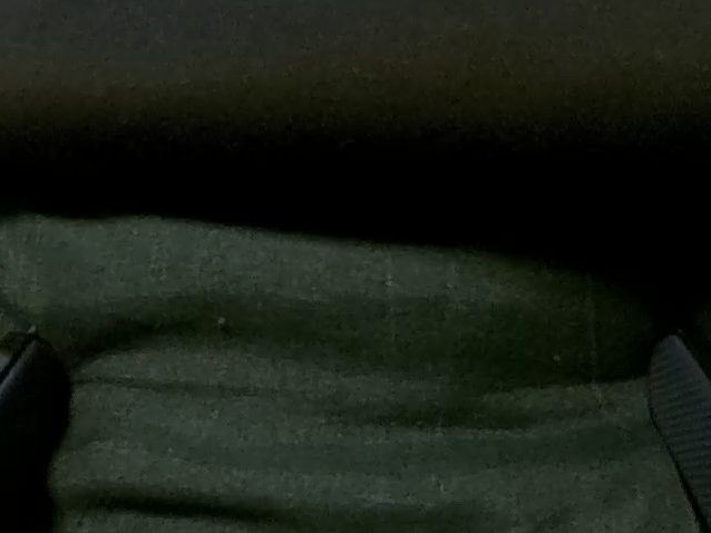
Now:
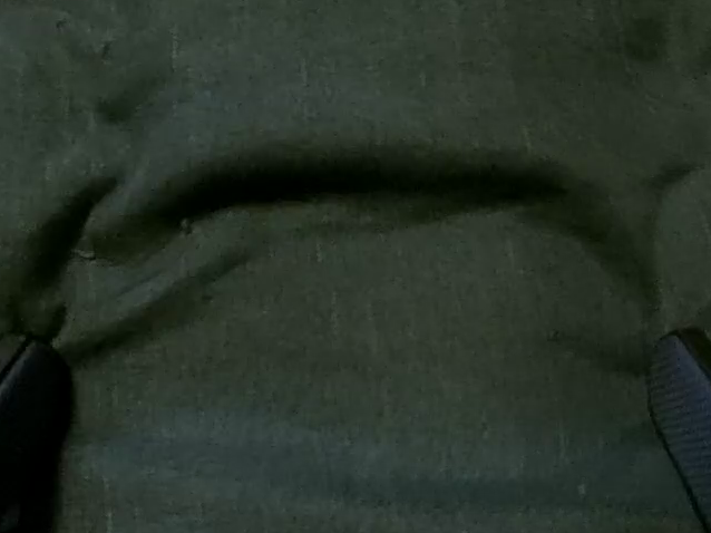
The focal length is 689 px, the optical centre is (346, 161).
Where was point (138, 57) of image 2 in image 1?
[46, 311]
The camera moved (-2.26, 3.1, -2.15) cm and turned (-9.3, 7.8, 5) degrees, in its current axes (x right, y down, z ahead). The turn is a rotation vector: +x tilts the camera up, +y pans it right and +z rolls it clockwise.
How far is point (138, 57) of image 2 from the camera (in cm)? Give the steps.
Same point in image 1: (46, 311)
Lens distortion: too large to triangulate
Depth ~ 11.7 cm
